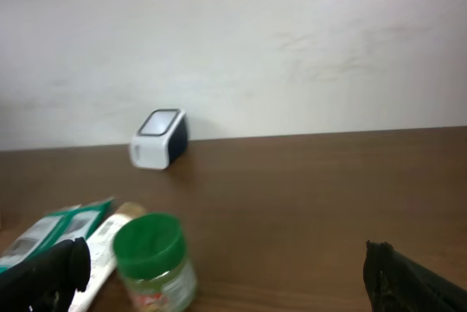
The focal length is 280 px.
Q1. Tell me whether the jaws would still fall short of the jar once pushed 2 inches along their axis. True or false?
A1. true

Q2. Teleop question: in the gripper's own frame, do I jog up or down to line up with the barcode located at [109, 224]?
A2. Move down.

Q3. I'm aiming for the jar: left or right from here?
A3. From what I can see, left.

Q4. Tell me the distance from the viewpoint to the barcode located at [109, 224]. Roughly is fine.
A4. 14 inches from the camera.

